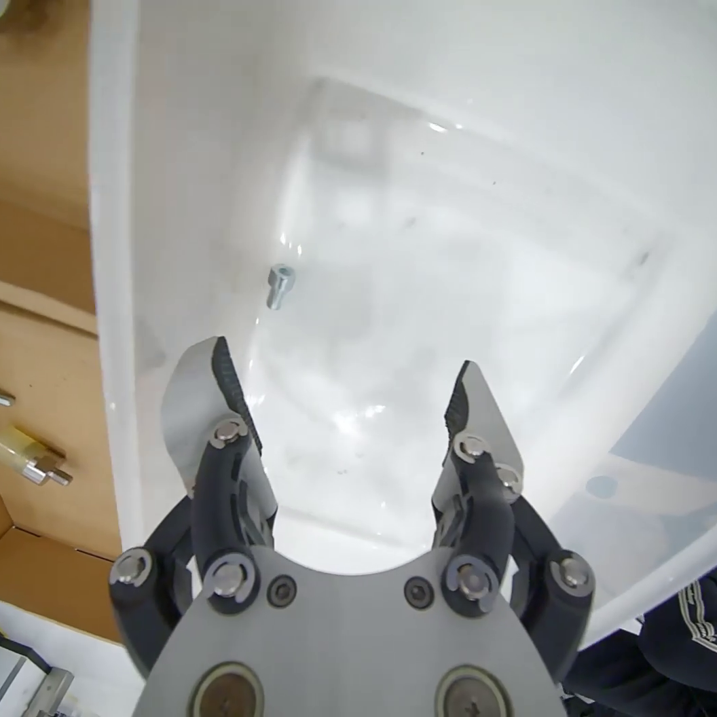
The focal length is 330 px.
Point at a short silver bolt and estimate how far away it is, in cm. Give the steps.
Location: (281, 277)
Edges: (279, 308), (282, 264)
Size in pixels = √((282 − 279)² + (308 − 264)²) = 44 px
Real size ≈ 2.3 cm
Depth = focal length × real size / size in pixels = 330 × 2.3 / 44 = 17.2 cm
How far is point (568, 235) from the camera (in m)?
0.142
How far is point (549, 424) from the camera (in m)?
0.190
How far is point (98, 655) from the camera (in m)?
2.160
